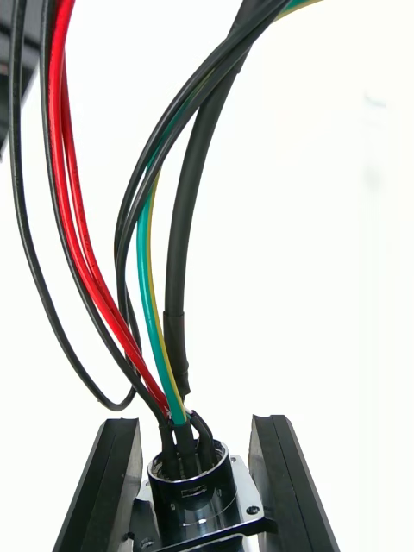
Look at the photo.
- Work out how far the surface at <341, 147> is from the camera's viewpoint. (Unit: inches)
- Approx. 9.7 inches
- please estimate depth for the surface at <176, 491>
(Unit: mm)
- Approx. 84 millimetres
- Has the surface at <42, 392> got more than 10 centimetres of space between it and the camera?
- Yes
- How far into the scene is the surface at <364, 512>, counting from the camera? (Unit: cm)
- Approx. 21.3 centimetres
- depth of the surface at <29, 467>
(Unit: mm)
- Approx. 237 millimetres
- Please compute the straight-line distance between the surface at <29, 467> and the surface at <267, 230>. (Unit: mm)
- Approx. 239 millimetres
